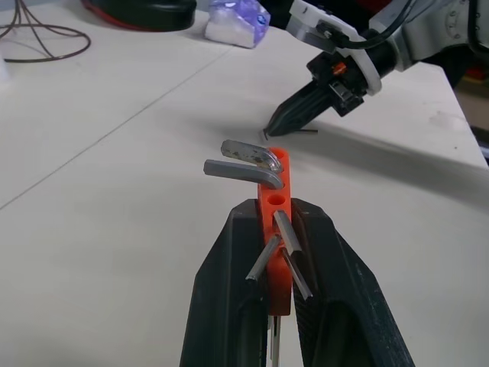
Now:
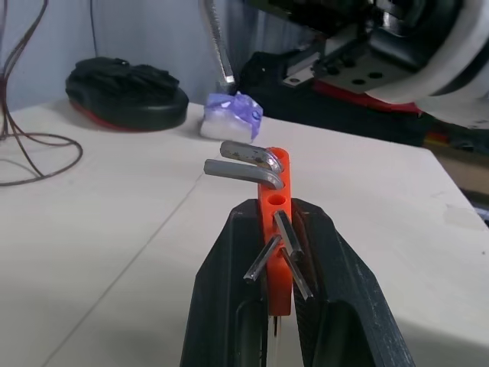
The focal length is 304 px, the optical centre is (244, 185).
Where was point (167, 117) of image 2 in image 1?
[174, 18]
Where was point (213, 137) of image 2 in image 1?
[217, 39]
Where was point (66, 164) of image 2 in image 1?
[76, 50]
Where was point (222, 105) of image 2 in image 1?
[226, 4]
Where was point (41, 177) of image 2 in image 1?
[52, 58]
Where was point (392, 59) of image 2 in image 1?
moved
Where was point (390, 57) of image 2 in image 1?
moved
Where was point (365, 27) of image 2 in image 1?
moved
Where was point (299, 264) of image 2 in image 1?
on the gripper
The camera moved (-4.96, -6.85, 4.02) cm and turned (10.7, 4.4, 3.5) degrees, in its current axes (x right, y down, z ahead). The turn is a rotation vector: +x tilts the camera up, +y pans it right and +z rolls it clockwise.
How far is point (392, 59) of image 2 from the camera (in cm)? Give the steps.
Same point in image 1: it moved, so can't triangulate
Depth ≈ 11.7 cm
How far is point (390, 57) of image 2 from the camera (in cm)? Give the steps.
Same point in image 1: it moved, so can't triangulate
Depth ≈ 11.6 cm
